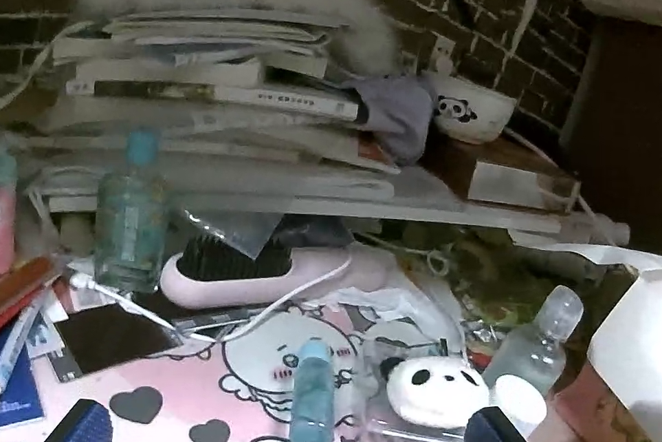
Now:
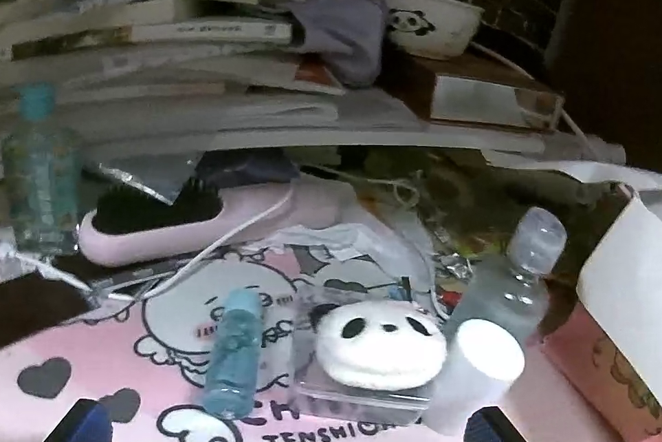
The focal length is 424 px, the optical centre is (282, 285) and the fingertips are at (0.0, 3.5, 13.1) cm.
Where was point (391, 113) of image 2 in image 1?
[437, 193]
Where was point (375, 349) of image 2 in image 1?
[437, 395]
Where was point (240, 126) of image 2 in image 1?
[314, 194]
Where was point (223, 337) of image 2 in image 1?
[300, 380]
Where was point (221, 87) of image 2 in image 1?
[295, 156]
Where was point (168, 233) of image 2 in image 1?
[244, 284]
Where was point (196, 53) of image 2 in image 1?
[273, 120]
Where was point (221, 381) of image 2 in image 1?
[302, 417]
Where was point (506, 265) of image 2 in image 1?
[533, 331]
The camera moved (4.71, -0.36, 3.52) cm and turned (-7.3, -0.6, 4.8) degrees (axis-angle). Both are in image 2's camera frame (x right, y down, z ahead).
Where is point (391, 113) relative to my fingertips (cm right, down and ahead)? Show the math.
Match in image 1: (437, 193)
Lens distortion: significant, but it mostly cancels in the depth
Without the rotation = (437, 193) rotated by (7.3, 0.6, -4.8) degrees = (437, 120)
Parallax in x = 437 - 391 = 46 px
Pixels from centre = 437 - 282 = 155 px
Depth = (focal length * move right - pixels from centre * move ahead) / parallax = (424 * 4.71 - 155 * 3.52) / 46 = (1997.04 - 545.6) / 46 = 1451.44 / 46 = 31.6 cm
Right of the camera ~ 8.8 cm
Down from the camera ~ -14.0 cm
Offset = (right, down, depth) - fingertips = (8.8, -14.0, 31.6) - (0.0, 3.5, 13.1) = (8.8, -17.5, 18.5) cm
Would the fingertips close on that exact spot? no
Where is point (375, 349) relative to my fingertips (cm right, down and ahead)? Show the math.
Match in image 1: (437, 395)
Lens distortion: too large to triangulate
Estimated depth ~ 17.1 cm
Right of the camera = (x - centre x) * depth / focal length = (375 - 282) * 17.1 / 424 = 3.8 cm
Down from the camera = (y - centre y) * depth / focal length = (349 - 285) * 17.1 / 424 = 2.6 cm
Offset = (right, down, depth) - fingertips = (3.8, 2.6, 17.1) - (0.0, 3.5, 13.1) = (3.8, -0.9, 4.0) cm
Would the fingertips close on that exact spot? no
